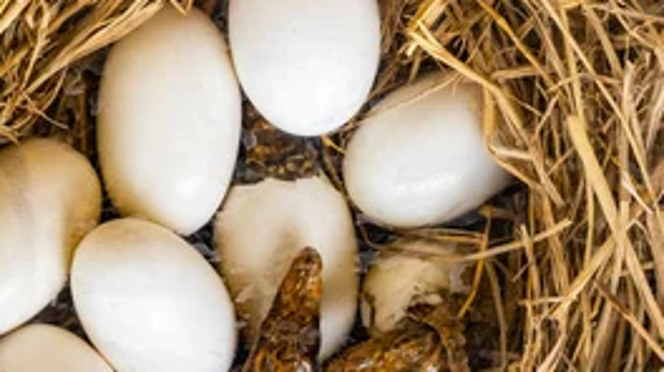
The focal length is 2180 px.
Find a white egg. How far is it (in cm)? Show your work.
Position in the image: (169, 121)
Opposite edges: (167, 227), (174, 11)
Size in the image = sqrt((174 - 167)^2 + (227 - 11)^2) = 216 px
Actual size: about 6.2 cm
Distance from the camera = focal length * actual size / size in the image = 2180 * 6.2 / 216 = 62.6 cm
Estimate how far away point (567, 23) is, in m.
0.594
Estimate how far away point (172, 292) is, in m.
0.611
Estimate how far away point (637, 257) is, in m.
0.594
